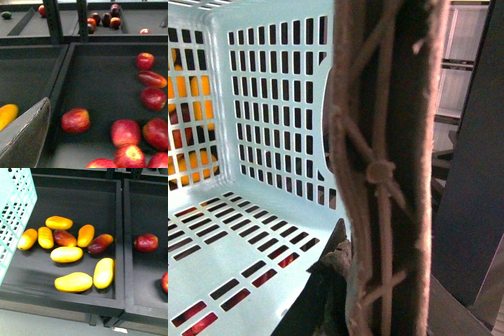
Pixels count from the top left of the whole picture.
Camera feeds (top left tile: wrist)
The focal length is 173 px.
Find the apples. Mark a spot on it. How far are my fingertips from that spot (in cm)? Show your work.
Where the fingertips would meet: at (119, 105), depth ≈ 10.0 cm
Apples: at (125, 132), depth ≈ 48.3 cm
Forward = object depth − fingertip depth = 48.3 − 10.0 = 38.3 cm
Right of the fingertips ≈ 4.6 cm
Down from the fingertips ≈ 16.3 cm
Straight-line distance = √(forward² + right² + down²) = √(38.3² + 4.6² + 16.3²) = 41.9 cm
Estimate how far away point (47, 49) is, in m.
0.904
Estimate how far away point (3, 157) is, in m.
0.062
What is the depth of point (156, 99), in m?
0.589
